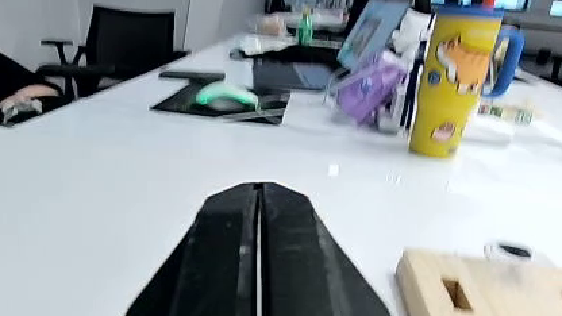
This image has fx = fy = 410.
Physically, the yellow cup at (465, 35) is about 8 inches in length.
